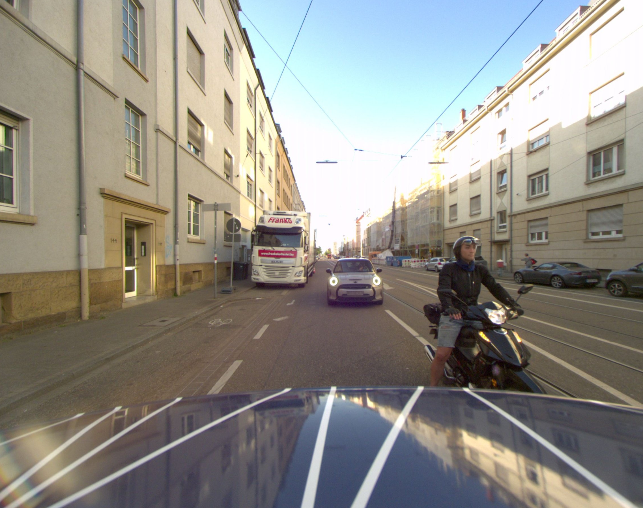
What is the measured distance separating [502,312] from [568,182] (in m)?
18.7

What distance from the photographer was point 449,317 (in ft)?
6.81

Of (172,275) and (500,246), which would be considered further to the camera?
(500,246)

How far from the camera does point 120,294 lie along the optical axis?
6.93 metres

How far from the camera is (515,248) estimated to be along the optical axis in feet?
62.1

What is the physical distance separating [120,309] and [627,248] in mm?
20636

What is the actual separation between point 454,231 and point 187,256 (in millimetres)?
26939

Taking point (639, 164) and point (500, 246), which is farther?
point (500, 246)

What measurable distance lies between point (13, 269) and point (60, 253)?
81cm

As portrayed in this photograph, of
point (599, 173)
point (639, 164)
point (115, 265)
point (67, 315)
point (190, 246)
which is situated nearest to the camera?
point (67, 315)

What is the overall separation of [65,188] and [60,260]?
58.4 inches

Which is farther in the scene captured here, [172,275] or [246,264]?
[246,264]

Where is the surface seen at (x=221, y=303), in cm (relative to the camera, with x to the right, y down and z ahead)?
(-326, 166, 866)

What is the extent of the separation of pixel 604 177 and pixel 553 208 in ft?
9.76

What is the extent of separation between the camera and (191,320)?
650 cm

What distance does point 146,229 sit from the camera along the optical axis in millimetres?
8080

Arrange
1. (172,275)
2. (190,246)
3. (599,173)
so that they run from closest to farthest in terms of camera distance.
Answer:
(172,275) < (190,246) < (599,173)

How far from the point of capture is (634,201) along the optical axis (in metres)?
11.5

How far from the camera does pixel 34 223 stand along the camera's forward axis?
196 inches

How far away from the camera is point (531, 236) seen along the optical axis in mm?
17732

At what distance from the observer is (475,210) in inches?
968

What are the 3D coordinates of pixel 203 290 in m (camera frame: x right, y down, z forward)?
(-5.09, 1.62, 11.47)

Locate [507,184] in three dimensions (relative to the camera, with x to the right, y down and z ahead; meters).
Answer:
(15.13, -5.61, 20.22)
